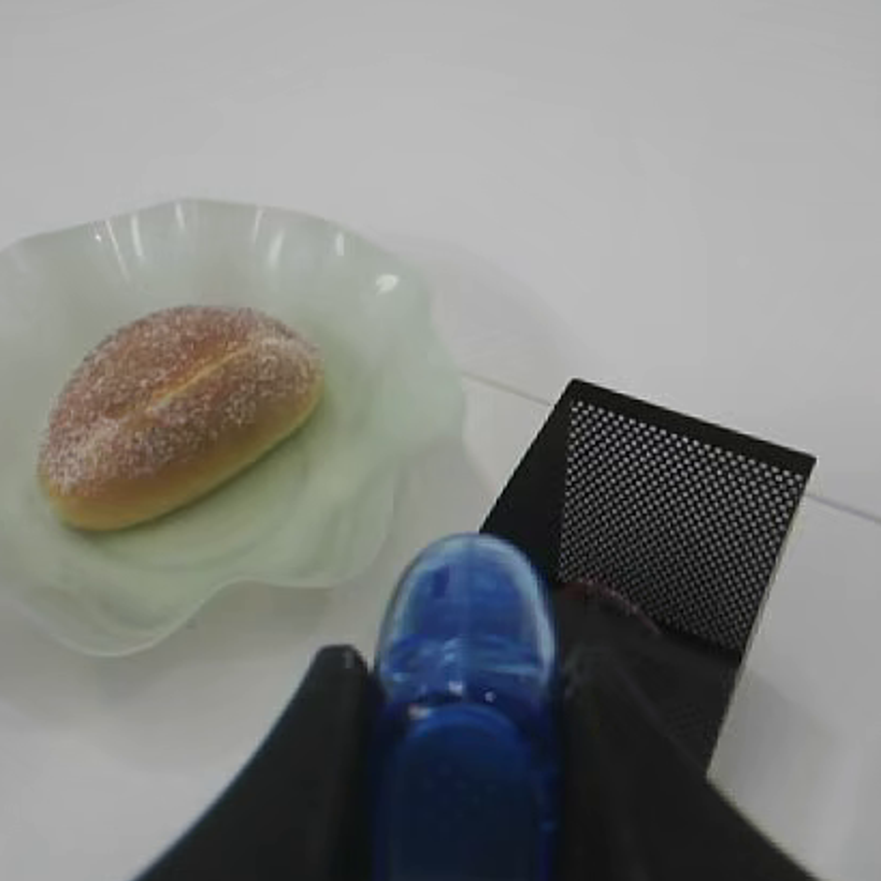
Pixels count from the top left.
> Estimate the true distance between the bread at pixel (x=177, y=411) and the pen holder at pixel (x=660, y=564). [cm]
Roughly 17.7 centimeters.
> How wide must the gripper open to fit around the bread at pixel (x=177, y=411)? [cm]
Roughly 6.8 centimeters.
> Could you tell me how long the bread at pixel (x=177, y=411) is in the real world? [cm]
Roughly 10.8 centimeters.
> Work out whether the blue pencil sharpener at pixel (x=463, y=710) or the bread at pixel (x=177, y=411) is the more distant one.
The bread.
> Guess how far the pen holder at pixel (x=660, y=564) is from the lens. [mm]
Roughly 340 millimeters.
